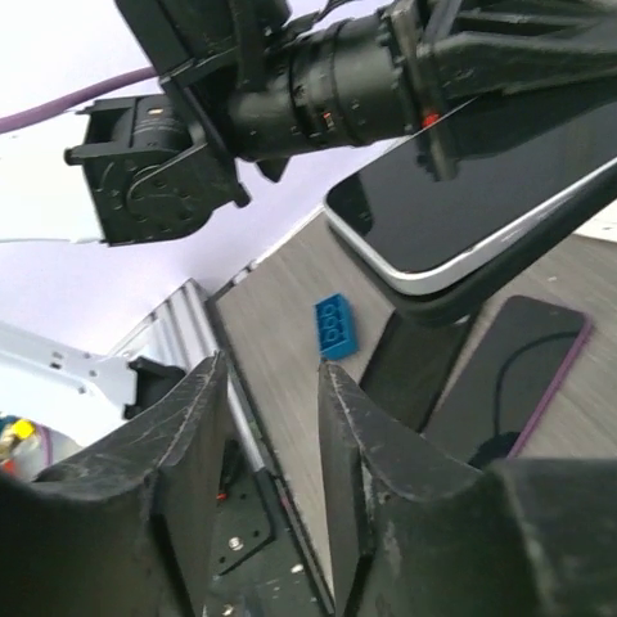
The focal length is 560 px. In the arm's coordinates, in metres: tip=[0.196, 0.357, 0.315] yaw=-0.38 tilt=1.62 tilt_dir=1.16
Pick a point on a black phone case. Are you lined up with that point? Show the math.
Black phone case: at (491, 292)
Spot straight below the gripper: below the picture
Error right in the picture ≈ 0.057 m
Error up in the picture ≈ 0.023 m
Picture right, in the arm's axes = (cos(yaw), sin(yaw)) = (cos(-0.38), sin(-0.38)) = (0.929, -0.371)
Picture up, in the arm's axes = (-sin(yaw), cos(yaw)) = (0.371, 0.929)
Move = error right · picture right + error up · picture up = 0.057 · (0.929, -0.371) + 0.023 · (0.371, 0.929) = (0.061, 0.000) m
Target = tip + move = (0.196, 0.357) + (0.061, 0.000) = (0.257, 0.357) m
Length of the move = √(0.061² + 0.000²) = 0.061 m
Lined up (within 0.02 m)? 0.061 ≥ 0.02, so no
